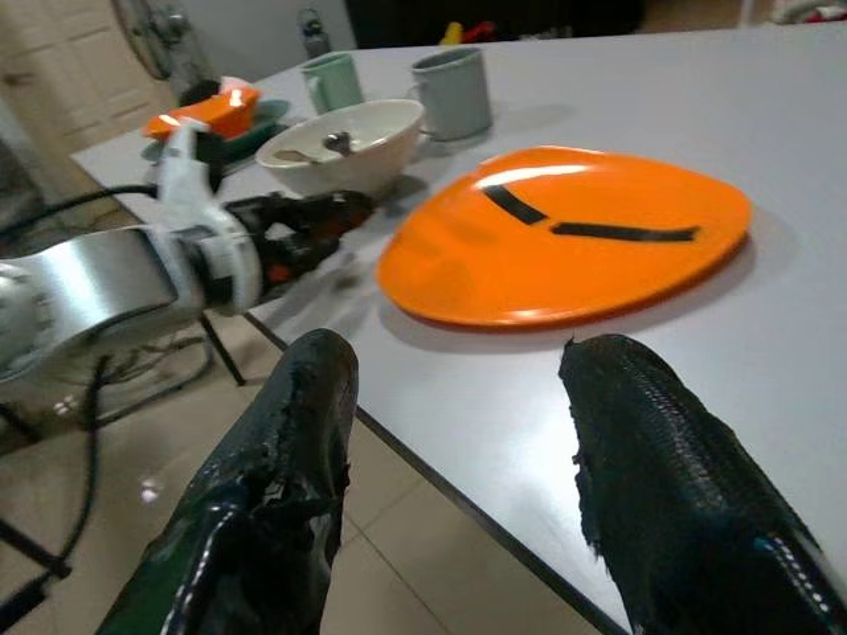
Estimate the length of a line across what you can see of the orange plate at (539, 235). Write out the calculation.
Real size ≈ 22.3 cm
Opposite edges: (391, 242), (746, 227)
Size in pixels = √((746 - 391)² + (242 - 227)²) = 355 px
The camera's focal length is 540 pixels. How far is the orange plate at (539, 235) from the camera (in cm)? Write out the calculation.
Depth = focal length × real size / size in pixels = 540 × 22.3 / 355 = 33.9 cm
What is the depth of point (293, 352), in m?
0.09
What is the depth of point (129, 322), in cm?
26.3
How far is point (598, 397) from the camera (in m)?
0.08
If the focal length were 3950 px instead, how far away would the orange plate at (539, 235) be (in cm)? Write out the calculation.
Depth = focal length × real size / size in pixels = 3950 × 22.3 / 355 = 248.1 cm
